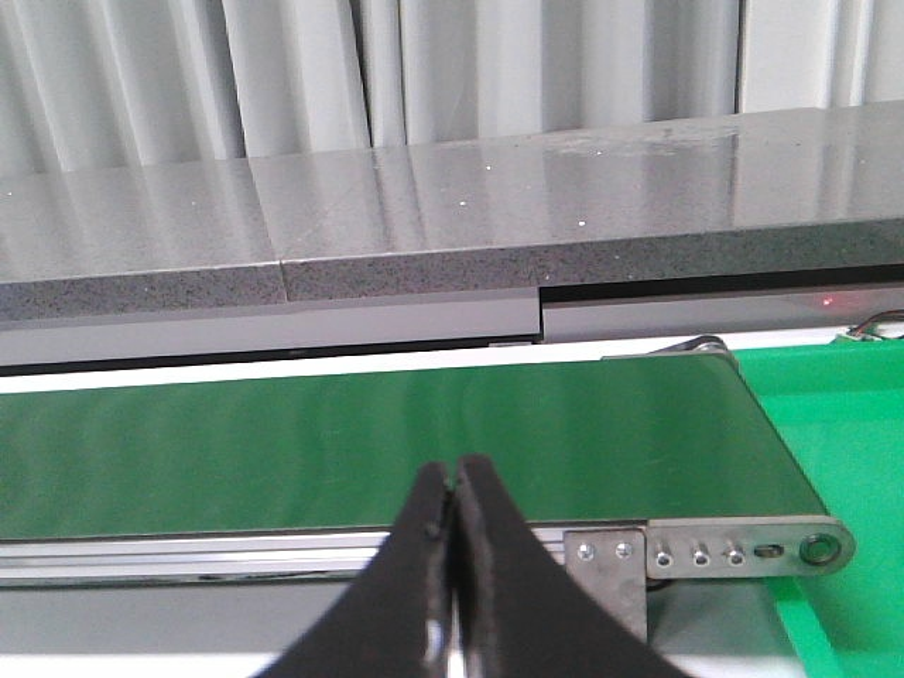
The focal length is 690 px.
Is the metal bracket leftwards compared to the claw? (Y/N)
N

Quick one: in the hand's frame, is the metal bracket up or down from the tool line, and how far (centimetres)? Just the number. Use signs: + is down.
12.8

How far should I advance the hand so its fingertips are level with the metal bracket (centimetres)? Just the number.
14.6

